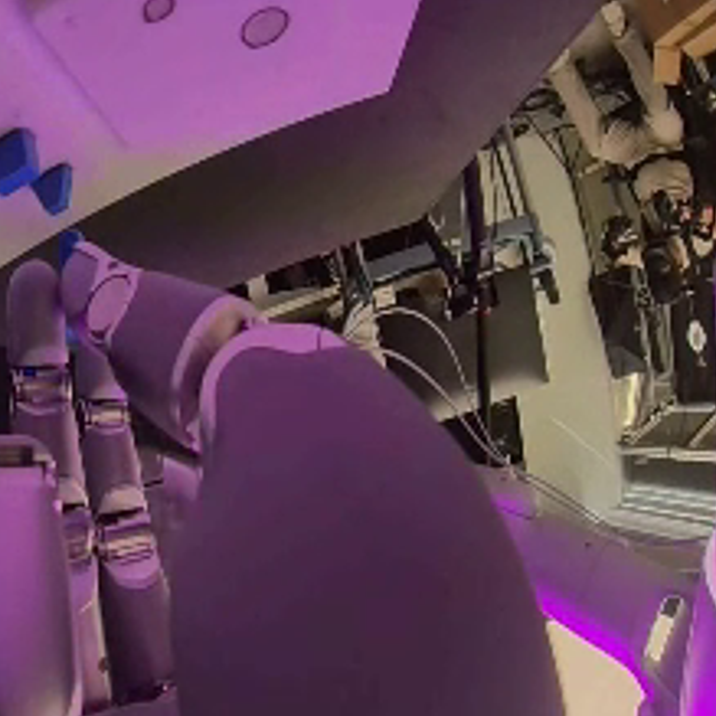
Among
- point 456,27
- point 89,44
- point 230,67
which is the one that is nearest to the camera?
point 89,44

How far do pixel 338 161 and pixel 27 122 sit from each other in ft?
0.904

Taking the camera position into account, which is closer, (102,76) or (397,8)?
(102,76)

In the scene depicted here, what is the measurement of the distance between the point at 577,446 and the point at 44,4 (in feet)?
11.766

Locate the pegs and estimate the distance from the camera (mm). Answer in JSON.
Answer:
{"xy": [14, 168], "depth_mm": 140}

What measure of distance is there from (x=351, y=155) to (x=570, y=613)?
0.418 meters

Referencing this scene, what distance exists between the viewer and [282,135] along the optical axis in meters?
0.302

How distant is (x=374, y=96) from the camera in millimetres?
301

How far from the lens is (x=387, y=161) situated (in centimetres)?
43.0

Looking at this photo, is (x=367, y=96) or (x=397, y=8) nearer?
(x=397, y=8)

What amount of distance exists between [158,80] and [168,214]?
0.174 m

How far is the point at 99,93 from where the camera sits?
157 millimetres

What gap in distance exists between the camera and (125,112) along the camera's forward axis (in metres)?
0.179

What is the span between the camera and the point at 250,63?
0.193 meters

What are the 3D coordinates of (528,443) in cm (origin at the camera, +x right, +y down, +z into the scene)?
(123.5, 44.1, 314.9)

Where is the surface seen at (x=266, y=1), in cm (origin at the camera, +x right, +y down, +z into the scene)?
(-2.7, -11.6, 16.0)

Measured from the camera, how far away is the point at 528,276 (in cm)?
158.4

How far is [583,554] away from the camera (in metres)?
0.437
